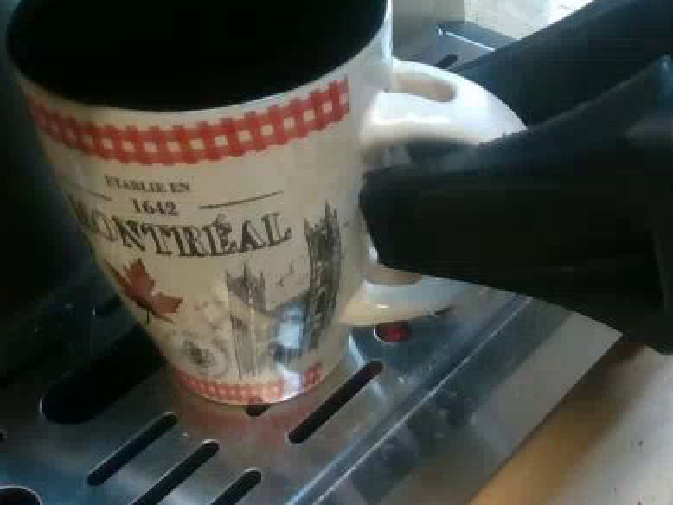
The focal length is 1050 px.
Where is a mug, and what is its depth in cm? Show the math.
Pixel: (241, 248)
Endpoints: (87, 236), (391, 54)
Apparent size = √((391 - 87)² + (236 - 54)²) = 354 px
True size ≈ 7.6 cm
Depth = focal length × true size / apparent size = 1050 × 7.6 / 354 = 22.5 cm
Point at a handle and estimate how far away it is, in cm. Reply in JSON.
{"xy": [433, 104], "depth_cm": 22.3}
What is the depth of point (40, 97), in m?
0.20
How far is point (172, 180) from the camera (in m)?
0.21
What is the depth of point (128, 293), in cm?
24.3
